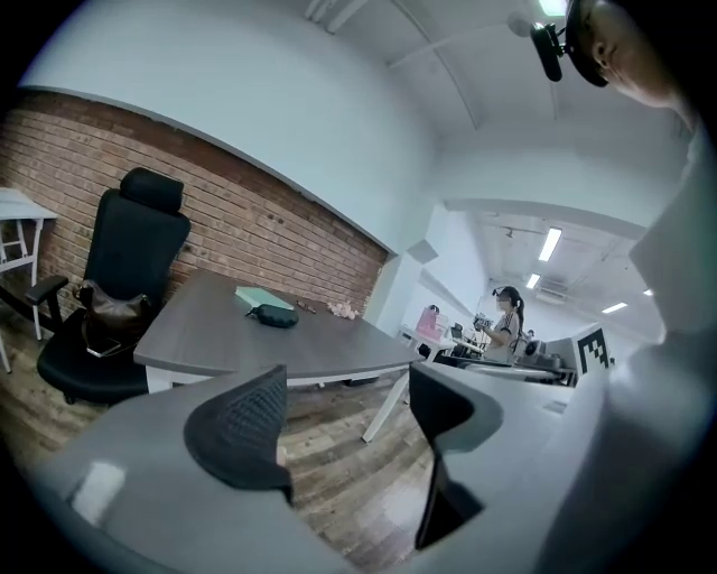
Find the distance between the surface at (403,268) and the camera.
Close to 63.9 in.
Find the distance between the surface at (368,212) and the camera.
Close to 49.2 in.
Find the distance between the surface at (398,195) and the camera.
Close to 56.0 in.
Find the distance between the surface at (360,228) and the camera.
Close to 50.5 in.
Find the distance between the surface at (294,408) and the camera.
Close to 40.6 in.
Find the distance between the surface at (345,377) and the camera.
Close to 20.3 in.
